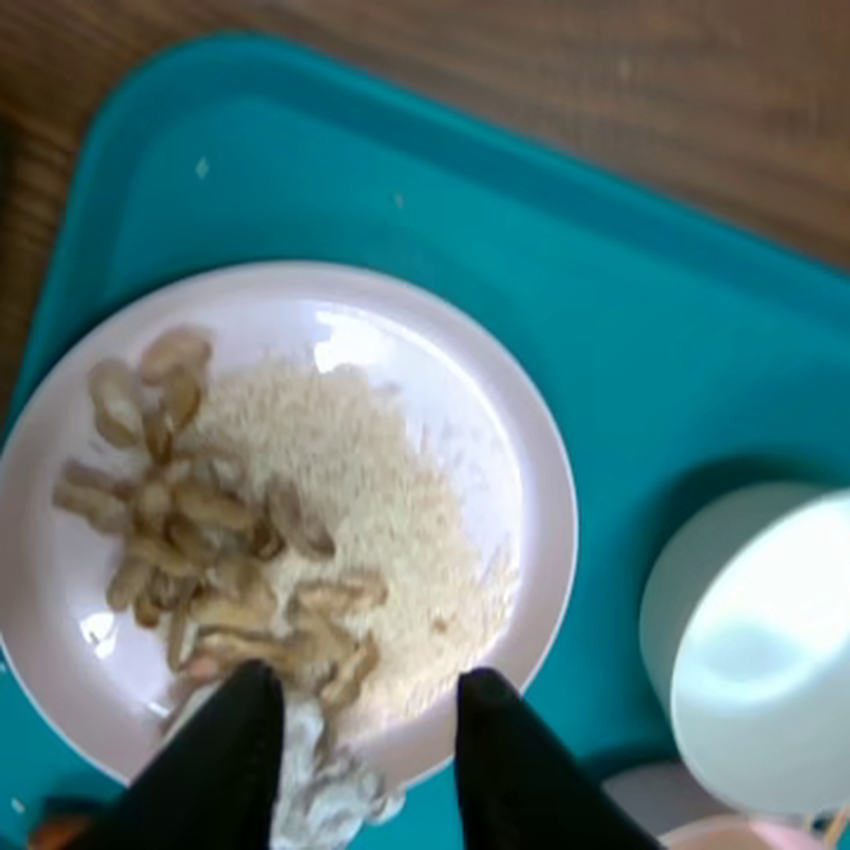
Are my fingertips within 7 centimeters of the white plate @ [317, 315]?
=> no
